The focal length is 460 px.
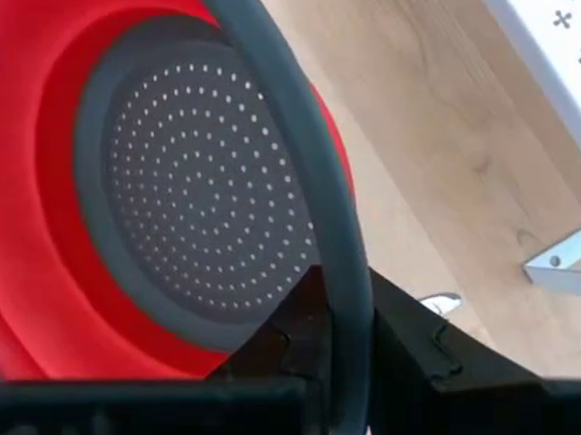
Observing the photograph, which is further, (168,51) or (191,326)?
(191,326)

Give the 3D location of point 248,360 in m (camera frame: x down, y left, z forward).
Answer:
(0.019, 0.006, 0.063)

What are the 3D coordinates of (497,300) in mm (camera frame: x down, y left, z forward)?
(52, -130, 288)

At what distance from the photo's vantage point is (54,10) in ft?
0.454

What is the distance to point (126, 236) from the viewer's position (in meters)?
0.170

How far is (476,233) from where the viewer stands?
291 mm

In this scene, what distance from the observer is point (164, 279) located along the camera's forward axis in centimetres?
16.6

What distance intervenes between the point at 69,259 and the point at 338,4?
0.236 metres

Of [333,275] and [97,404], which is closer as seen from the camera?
[97,404]

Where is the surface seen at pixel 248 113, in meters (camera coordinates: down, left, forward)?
(-0.030, 0.012, 0.133)

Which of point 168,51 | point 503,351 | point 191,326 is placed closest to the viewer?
point 168,51

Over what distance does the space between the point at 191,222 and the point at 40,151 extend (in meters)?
0.064

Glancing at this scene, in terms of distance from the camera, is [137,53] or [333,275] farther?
[137,53]

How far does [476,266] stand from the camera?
290mm

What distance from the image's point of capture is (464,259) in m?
0.290

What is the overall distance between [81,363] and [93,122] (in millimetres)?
84

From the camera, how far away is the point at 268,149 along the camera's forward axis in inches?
5.23

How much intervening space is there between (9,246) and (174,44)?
0.315 ft

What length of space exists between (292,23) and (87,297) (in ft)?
0.725

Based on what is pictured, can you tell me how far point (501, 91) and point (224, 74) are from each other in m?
0.231

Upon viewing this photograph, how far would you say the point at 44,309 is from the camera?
0.166 m

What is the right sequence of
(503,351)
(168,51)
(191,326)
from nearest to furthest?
(168,51) → (191,326) → (503,351)

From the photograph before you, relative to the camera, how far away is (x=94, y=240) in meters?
0.175
